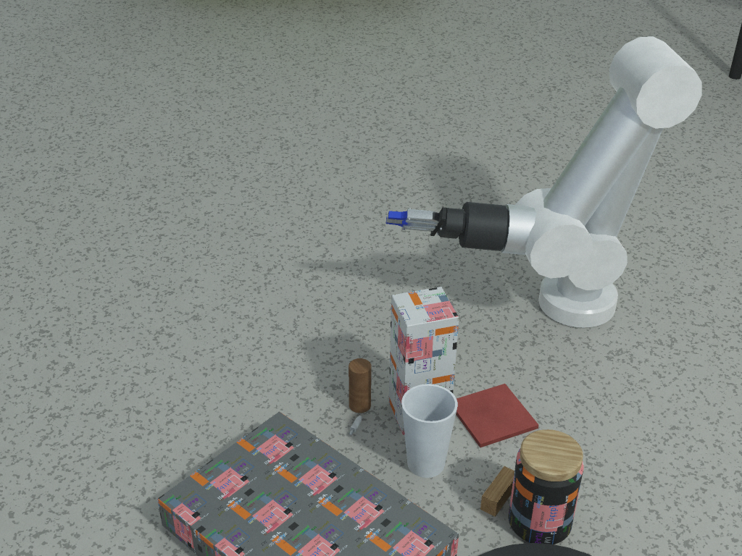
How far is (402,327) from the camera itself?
1.236 metres

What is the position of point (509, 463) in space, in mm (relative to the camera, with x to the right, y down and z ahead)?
(186, 249, 1286)

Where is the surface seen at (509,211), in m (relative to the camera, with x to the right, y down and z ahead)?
(0.200, -0.097, 1.391)

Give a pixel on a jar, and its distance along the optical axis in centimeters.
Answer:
(545,486), 111.0 centimeters

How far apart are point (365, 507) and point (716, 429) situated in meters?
0.527

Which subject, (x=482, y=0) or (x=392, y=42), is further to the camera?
(x=482, y=0)

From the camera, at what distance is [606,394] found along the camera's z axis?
1.396 metres

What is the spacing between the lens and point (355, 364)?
52.30 inches

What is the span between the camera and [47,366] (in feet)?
4.713

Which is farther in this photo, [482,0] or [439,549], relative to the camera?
[482,0]

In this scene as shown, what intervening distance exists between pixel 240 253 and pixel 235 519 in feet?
2.081

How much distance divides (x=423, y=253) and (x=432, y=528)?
65.0 centimetres

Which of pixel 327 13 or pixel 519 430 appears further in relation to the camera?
pixel 327 13

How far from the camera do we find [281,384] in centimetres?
140.8

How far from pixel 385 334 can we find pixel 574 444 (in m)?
0.440

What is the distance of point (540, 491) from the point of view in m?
1.117

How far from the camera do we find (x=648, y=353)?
1.471 meters

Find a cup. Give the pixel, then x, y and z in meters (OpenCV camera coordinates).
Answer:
(425, 434), at (0.069, 0.196, 1.205)

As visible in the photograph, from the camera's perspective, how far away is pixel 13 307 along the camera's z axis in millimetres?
1552
